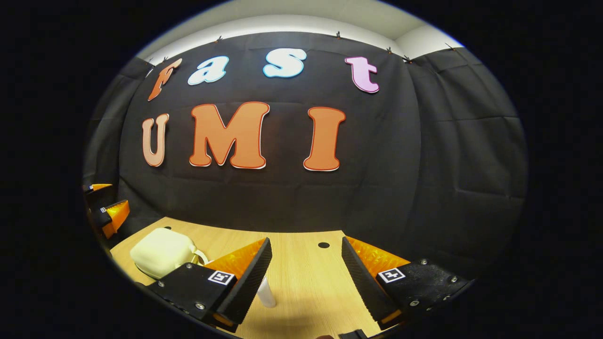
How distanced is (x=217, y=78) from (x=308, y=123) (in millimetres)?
511

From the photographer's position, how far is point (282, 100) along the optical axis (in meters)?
0.559

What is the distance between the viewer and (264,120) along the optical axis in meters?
0.569

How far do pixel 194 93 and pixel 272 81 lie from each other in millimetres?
385

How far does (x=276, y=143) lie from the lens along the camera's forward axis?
0.601 m

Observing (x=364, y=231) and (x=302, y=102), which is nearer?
(x=302, y=102)

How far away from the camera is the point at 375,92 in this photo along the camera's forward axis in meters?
0.597

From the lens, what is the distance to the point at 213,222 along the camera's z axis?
0.655 m

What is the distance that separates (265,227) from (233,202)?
0.689 feet

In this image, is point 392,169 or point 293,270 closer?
point 293,270

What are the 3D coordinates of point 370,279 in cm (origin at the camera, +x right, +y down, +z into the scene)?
(4.2, 7.5, 6.4)

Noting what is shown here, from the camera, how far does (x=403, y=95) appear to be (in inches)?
22.19

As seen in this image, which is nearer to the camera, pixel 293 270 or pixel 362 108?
pixel 293 270

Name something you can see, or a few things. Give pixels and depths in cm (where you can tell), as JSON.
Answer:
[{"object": "white tube", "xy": [266, 293]}, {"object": "wooden table", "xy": [301, 277], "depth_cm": 39.1}]

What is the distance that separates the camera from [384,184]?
0.665 meters

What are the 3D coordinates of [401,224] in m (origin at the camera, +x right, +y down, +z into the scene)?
(0.503, 0.295, 0.604)

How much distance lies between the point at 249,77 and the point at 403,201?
968mm

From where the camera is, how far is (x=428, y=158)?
0.517 meters
